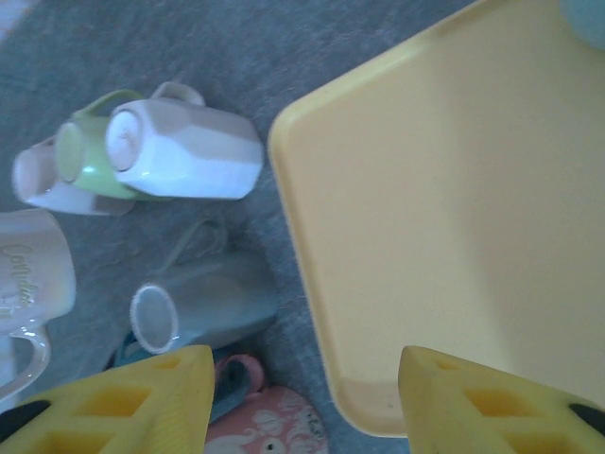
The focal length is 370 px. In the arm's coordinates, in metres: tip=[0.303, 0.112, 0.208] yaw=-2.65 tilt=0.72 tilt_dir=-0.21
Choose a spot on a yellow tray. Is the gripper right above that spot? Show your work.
Yellow tray: at (440, 172)
Going straight down, the gripper lands at: (461, 272)
Gap right in the image ~ -0.013 m
Gap up in the image ~ 0.068 m
Image right, in the arm's axes = (cos(yaw), sin(yaw)) = (cos(-2.65), sin(-2.65)) = (-0.882, -0.472)
Image up, in the arm's axes = (-sin(yaw), cos(yaw)) = (0.472, -0.882)
Move = gap right * image right + gap up * image up = -0.013 * (-0.882, -0.472) + 0.068 * (0.472, -0.882) = (0.044, -0.054) m
Target = tip + move = (0.303, 0.112) + (0.044, -0.054) = (0.347, 0.058) m
Distance to move = sqrt(0.044**2 + (-0.054)**2) = 0.070 m
Lined up (within 0.02 m)? 0.070 >= 0.02, so no
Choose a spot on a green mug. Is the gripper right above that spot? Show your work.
Green mug: at (85, 167)
Going straight down, the gripper lands at: (461, 272)
Gap right in the image ~ -0.281 m
Gap up in the image ~ 0.080 m
Image right, in the arm's axes = (cos(yaw), sin(yaw)) = (cos(-2.65), sin(-2.65)) = (-0.882, -0.472)
Image up, in the arm's axes = (-sin(yaw), cos(yaw)) = (0.472, -0.882)
Move = gap right * image right + gap up * image up = -0.281 * (-0.882, -0.472) + 0.080 * (0.472, -0.882) = (0.286, 0.062) m
Target = tip + move = (0.303, 0.112) + (0.286, 0.062) = (0.589, 0.174) m
Distance to move = sqrt(0.286**2 + 0.062**2) = 0.293 m
Lined up (within 0.02 m)? 0.293 >= 0.02, so no
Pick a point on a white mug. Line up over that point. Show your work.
White mug: at (173, 147)
Going straight down, the gripper lands at: (461, 272)
Gap right in the image ~ -0.175 m
Gap up in the image ~ 0.088 m
Image right, in the arm's axes = (cos(yaw), sin(yaw)) = (cos(-2.65), sin(-2.65)) = (-0.882, -0.472)
Image up, in the arm's axes = (-sin(yaw), cos(yaw)) = (0.472, -0.882)
Move = gap right * image right + gap up * image up = -0.175 * (-0.882, -0.472) + 0.088 * (0.472, -0.882) = (0.196, 0.005) m
Target = tip + move = (0.303, 0.112) + (0.196, 0.005) = (0.499, 0.117) m
Distance to move = sqrt(0.196**2 + 0.005**2) = 0.196 m
Lined up before the move (within 0.02 m)? 0.196 >= 0.02, so no
